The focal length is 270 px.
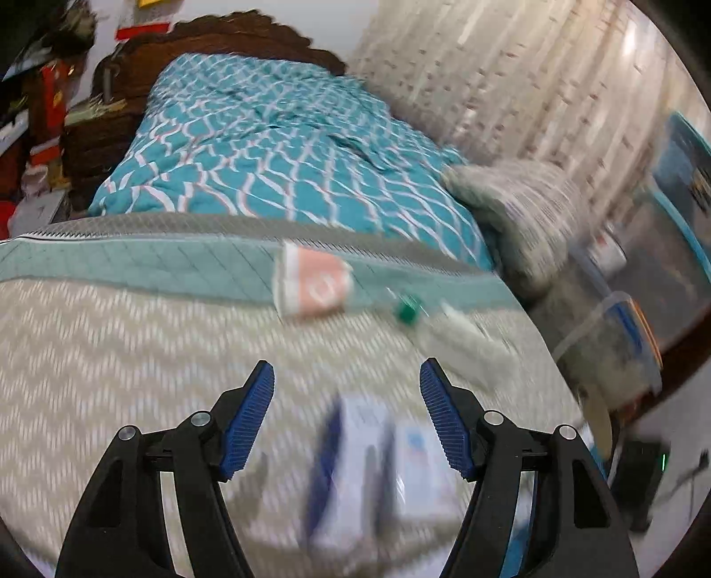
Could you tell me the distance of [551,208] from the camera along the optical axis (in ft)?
1.951

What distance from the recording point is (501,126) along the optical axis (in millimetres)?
1023

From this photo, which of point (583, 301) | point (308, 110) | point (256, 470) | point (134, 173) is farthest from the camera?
point (308, 110)

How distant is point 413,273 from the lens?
1.416 feet

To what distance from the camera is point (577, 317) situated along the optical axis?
0.514 metres

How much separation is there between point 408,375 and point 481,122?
4.799ft

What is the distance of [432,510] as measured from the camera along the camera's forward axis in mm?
162

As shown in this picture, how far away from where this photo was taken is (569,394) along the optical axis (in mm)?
392

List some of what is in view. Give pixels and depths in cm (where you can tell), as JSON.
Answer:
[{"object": "blurred white packet", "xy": [377, 471], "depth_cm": 16.3}, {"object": "clear plastic bottle", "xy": [453, 338]}, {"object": "patterned teal quilt", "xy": [275, 147], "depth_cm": 65.2}]

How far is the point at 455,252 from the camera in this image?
1.897 feet

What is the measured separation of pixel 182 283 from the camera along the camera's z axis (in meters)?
0.259

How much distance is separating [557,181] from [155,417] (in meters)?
1.131

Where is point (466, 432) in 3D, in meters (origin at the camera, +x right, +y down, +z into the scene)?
(0.035, 0.040, 0.069)

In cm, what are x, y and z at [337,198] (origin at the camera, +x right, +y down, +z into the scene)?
(-2.2, -20.6, 53.8)

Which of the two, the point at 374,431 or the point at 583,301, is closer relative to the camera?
the point at 374,431

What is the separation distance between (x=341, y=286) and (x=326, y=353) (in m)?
0.081

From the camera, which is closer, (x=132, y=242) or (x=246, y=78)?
(x=132, y=242)

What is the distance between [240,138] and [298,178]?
0.895 feet
